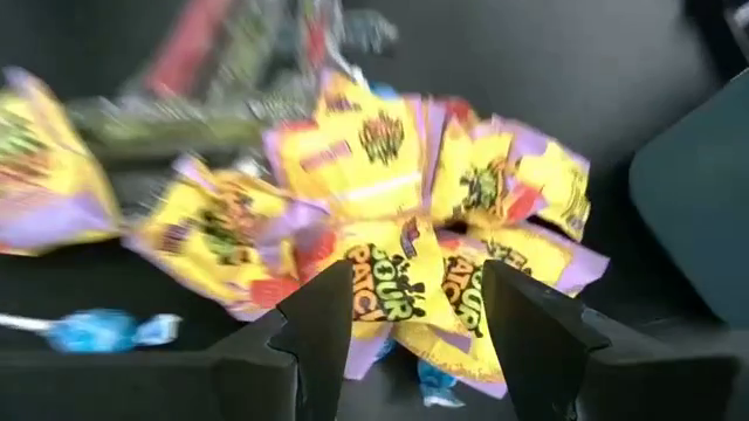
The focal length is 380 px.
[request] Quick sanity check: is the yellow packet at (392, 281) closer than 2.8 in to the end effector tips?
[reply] yes
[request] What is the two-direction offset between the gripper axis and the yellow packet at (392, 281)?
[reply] left 0.2 in / down 0.8 in
